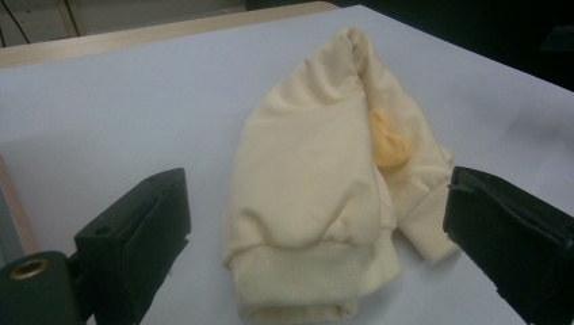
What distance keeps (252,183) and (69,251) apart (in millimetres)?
122

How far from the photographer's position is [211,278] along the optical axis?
0.585 ft

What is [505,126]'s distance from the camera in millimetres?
358

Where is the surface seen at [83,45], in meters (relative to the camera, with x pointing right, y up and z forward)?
(-0.273, 0.157, 0.389)

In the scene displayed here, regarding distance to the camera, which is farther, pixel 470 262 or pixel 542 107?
pixel 542 107

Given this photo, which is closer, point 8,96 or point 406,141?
point 406,141

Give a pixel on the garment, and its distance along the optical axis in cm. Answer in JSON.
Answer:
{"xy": [318, 183], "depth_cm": 15.0}

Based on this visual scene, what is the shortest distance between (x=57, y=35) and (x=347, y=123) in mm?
1455

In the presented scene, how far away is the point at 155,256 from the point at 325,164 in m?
0.10

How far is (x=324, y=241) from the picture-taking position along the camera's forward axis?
0.14 metres

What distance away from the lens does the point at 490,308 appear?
0.19m

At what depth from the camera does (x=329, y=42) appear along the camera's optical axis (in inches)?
8.72

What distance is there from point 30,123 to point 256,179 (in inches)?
8.83

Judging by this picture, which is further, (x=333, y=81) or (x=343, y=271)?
(x=333, y=81)

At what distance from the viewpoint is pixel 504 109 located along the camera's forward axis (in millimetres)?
389

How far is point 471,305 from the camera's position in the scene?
7.47 inches

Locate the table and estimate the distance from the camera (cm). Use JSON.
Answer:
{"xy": [102, 115], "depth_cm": 26.8}

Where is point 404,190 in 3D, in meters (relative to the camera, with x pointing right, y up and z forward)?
(0.078, -0.018, 0.196)

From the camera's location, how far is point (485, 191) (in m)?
0.08
